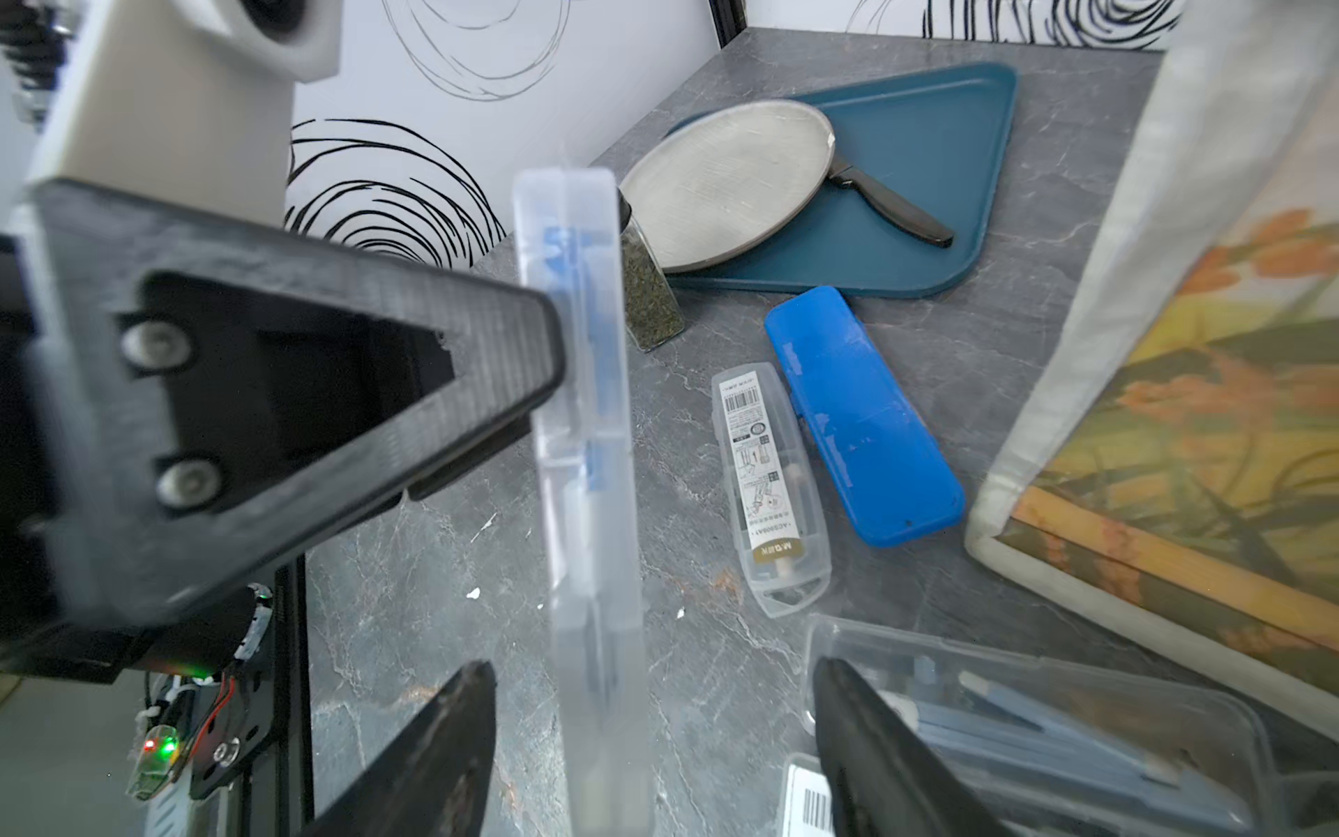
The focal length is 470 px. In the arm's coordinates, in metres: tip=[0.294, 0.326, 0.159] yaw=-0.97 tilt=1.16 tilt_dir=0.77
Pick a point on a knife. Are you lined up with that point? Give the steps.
Knife: at (898, 210)
Going straight down, the gripper lands at: (658, 683)
Offset right in the picture: about 0.129 m
Offset up in the picture: about 0.286 m
Picture right, in the arm's axes = (cos(yaw), sin(yaw)) = (cos(-0.97), sin(-0.97)) = (0.565, -0.825)
Picture up, in the arm's axes = (-sin(yaw), cos(yaw)) = (0.825, 0.565)
Move = offset right * picture right + offset up * picture up = 0.129 * (0.565, -0.825) + 0.286 * (0.825, 0.565) = (0.309, 0.055) m
Goal = tip + move = (0.294, 0.326) + (0.309, 0.055) = (0.603, 0.381) m
Distance to move = sqrt(0.309^2 + 0.055^2) = 0.314 m
Lined up (within 0.02 m)? 0.314 >= 0.02, so no
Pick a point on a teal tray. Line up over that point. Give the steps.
Teal tray: at (927, 166)
Going straight down, the gripper lands at: (658, 683)
Offset right in the picture: about 0.160 m
Offset up in the picture: about 0.326 m
Picture right, in the arm's axes = (cos(yaw), sin(yaw)) = (cos(-0.97), sin(-0.97)) = (0.565, -0.825)
Picture up, in the arm's axes = (-sin(yaw), cos(yaw)) = (0.825, 0.565)
Move = offset right * picture right + offset up * picture up = 0.160 * (0.565, -0.825) + 0.326 * (0.825, 0.565) = (0.359, 0.052) m
Goal = tip + move = (0.294, 0.326) + (0.359, 0.052) = (0.653, 0.378) m
Distance to move = sqrt(0.359^2 + 0.052^2) = 0.363 m
Lined up before the move (within 0.02 m)? 0.363 >= 0.02, so no
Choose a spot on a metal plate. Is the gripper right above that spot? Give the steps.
Metal plate: at (731, 182)
Going straight down, the gripper lands at: (658, 683)
Offset right in the picture: about 0.022 m
Offset up in the picture: about 0.387 m
Picture right, in the arm's axes = (cos(yaw), sin(yaw)) = (cos(-0.97), sin(-0.97)) = (0.565, -0.825)
Picture up, in the arm's axes = (-sin(yaw), cos(yaw)) = (0.825, 0.565)
Move = offset right * picture right + offset up * picture up = 0.022 * (0.565, -0.825) + 0.387 * (0.825, 0.565) = (0.332, 0.201) m
Goal = tip + move = (0.294, 0.326) + (0.332, 0.201) = (0.626, 0.527) m
Distance to move = sqrt(0.332^2 + 0.201^2) = 0.388 m
Lined up (within 0.02 m)? 0.388 >= 0.02, so no
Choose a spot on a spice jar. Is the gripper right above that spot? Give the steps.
Spice jar: at (648, 289)
Going straight down, the gripper lands at: (658, 683)
Offset right in the picture: about -0.043 m
Offset up in the picture: about 0.245 m
Picture right, in the arm's axes = (cos(yaw), sin(yaw)) = (cos(-0.97), sin(-0.97)) = (0.565, -0.825)
Picture up, in the arm's axes = (-sin(yaw), cos(yaw)) = (0.825, 0.565)
Move = offset right * picture right + offset up * picture up = -0.043 * (0.565, -0.825) + 0.245 * (0.825, 0.565) = (0.178, 0.174) m
Goal = tip + move = (0.294, 0.326) + (0.178, 0.174) = (0.472, 0.500) m
Distance to move = sqrt(0.178^2 + 0.174^2) = 0.249 m
Lined up (within 0.02 m)? 0.249 >= 0.02, so no
